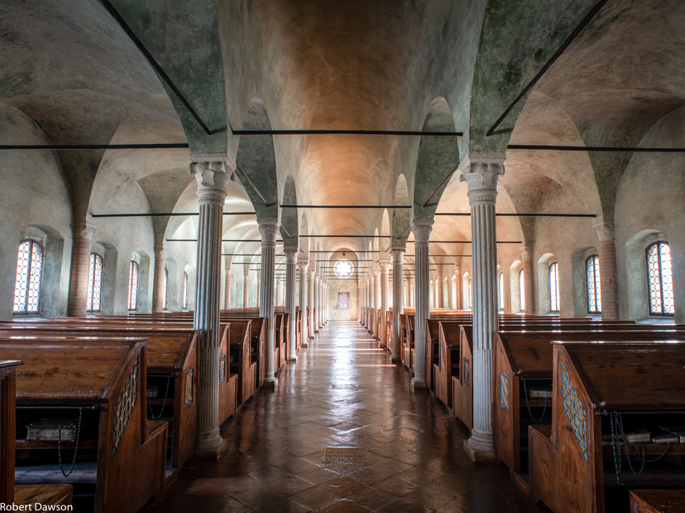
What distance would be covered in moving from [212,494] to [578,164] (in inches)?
413

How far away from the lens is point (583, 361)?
9.67 ft

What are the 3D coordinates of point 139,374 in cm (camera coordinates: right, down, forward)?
(-155, 91, 322)

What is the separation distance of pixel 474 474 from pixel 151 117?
364 inches

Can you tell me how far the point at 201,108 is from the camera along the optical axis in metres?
4.95

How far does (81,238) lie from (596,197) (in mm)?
13205

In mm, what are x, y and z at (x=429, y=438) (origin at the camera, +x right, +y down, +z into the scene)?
(1035, 2176, 4964)

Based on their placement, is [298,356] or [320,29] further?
[298,356]

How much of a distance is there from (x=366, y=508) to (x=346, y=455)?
3.65ft

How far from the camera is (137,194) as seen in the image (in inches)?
562

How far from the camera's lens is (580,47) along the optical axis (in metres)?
6.03

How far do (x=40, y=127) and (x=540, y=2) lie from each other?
10333 mm

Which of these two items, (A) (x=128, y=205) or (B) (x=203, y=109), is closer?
(B) (x=203, y=109)

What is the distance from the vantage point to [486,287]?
473 cm

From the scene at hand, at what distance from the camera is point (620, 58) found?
6.63 meters

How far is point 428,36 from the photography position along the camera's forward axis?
6.54 meters

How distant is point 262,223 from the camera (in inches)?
354

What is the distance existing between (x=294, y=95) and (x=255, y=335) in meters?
4.95

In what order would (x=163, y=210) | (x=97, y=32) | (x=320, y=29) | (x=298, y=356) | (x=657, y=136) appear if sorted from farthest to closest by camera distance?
1. (x=163, y=210)
2. (x=298, y=356)
3. (x=657, y=136)
4. (x=320, y=29)
5. (x=97, y=32)

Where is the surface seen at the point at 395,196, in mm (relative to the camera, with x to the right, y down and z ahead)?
(1414, -1588, 11033)

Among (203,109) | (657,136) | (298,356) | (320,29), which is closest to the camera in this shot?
(203,109)

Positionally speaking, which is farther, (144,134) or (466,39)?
(144,134)

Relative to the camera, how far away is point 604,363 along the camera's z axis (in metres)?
2.92
